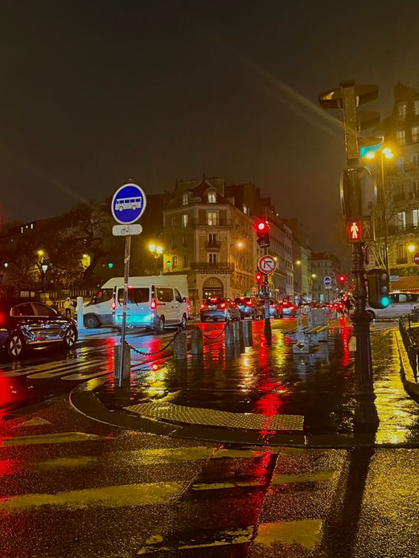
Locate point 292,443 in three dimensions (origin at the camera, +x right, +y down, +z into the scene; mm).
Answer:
(930, 1857, 6235)

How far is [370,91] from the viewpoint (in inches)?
302

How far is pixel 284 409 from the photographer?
26.9 ft

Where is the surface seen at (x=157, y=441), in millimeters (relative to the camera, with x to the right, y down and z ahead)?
(-605, 1884, 6346)

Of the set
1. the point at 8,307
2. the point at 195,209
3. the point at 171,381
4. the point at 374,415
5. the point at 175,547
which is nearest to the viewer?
the point at 175,547

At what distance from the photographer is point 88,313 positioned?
3121 centimetres

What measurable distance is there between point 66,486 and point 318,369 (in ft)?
29.8

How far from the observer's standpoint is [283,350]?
17738 mm

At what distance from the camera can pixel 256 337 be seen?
24.2 meters

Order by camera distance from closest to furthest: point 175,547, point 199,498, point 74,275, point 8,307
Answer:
point 175,547
point 199,498
point 8,307
point 74,275

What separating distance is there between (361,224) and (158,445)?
3.79m

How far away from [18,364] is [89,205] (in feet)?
155

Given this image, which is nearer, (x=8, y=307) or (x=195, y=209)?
(x=8, y=307)

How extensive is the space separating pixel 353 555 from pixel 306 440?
300 cm

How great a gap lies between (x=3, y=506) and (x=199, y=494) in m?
1.54

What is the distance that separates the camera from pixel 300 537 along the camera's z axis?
3.62 m

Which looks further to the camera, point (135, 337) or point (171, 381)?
point (135, 337)

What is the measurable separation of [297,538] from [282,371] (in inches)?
355

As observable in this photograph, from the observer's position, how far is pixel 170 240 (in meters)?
76.9

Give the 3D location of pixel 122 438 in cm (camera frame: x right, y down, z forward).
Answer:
(-103, 190, 650)

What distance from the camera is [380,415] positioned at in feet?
25.1

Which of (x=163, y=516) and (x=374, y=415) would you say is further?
(x=374, y=415)

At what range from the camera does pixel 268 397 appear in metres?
9.23
